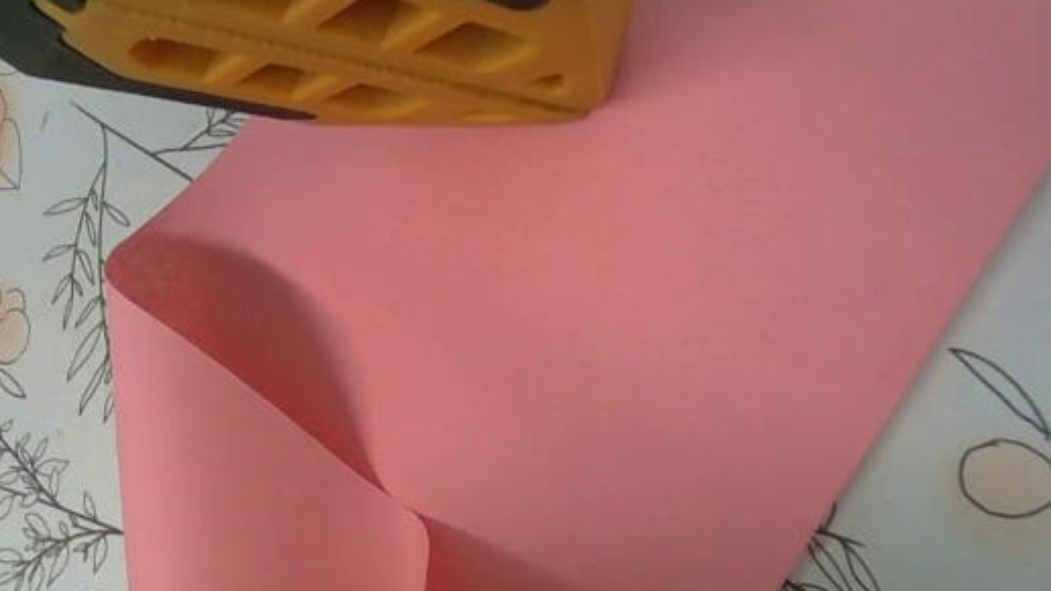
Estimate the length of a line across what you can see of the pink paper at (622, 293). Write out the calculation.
Physical size ≈ 11.4 cm
Endpoints: (113, 303), (966, 287)
Size in the image = √((966 − 113)² + (303 − 287)²) = 853 px
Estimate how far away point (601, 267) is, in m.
0.099
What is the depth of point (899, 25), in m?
0.092
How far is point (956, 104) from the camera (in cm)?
8.8
